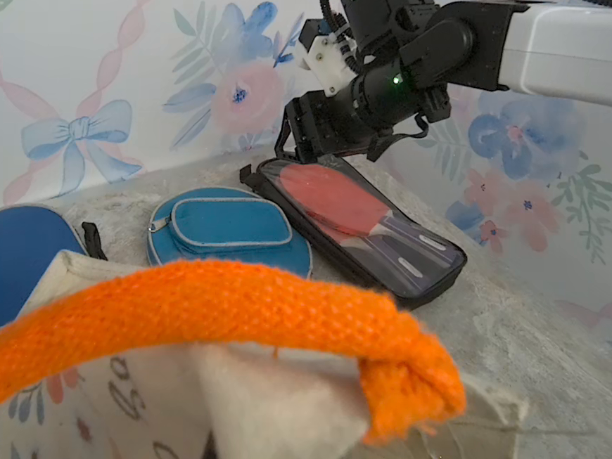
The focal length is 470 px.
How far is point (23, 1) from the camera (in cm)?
49.4
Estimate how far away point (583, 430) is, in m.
0.47
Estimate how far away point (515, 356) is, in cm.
52.9
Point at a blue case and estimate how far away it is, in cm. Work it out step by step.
Position in the image: (215, 222)
Endpoints: (149, 222), (299, 235)
Span in the image = sqrt((299 - 149)^2 + (235 - 222)^2) = 151 px
Physical span ≈ 17.9 cm
Depth = focal length * physical span / span in the image = 470 * 17.9 / 151 = 55.7 cm
